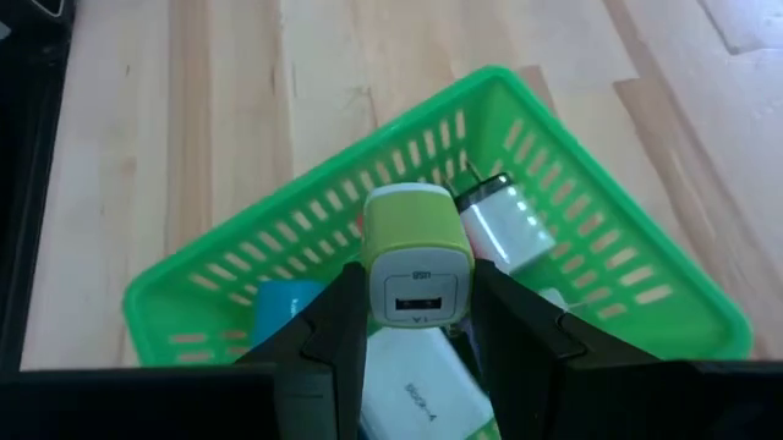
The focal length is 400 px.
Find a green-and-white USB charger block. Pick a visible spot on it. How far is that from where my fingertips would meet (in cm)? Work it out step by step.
Where the fingertips would meet: at (428, 284), depth ≈ 10.9 cm
Green-and-white USB charger block: at (417, 256), depth ≈ 9.9 cm
Ahead = object depth - fingertip depth = 9.9 - 10.9 = -1.0 cm
Right of the fingertips ≈ -0.4 cm
Down from the fingertips ≈ -0.9 cm
Distance = √(ahead² + right² + down²) = √((-1.0)² + (-0.4)² + (-0.9)²) = 1.4 cm
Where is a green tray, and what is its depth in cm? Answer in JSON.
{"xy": [620, 273], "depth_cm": 12.9}
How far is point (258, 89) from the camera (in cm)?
22.2
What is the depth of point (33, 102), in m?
0.24
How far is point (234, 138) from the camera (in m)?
0.21
